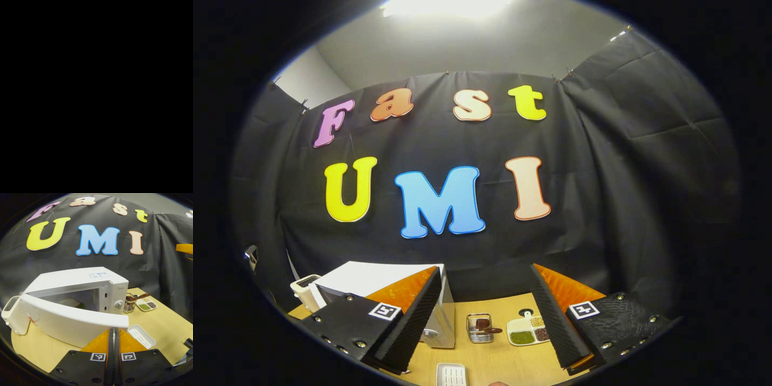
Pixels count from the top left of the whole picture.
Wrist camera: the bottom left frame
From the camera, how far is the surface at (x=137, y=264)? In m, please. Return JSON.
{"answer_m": 0.765}
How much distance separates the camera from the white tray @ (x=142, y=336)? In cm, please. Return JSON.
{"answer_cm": 31.9}
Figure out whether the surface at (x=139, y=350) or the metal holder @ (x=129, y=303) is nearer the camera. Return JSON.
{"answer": "surface at (x=139, y=350)"}
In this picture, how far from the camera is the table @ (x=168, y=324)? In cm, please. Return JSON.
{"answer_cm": 36.2}
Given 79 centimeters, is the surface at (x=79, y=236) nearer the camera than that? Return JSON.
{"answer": true}
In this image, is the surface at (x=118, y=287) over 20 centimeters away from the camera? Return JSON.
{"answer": true}
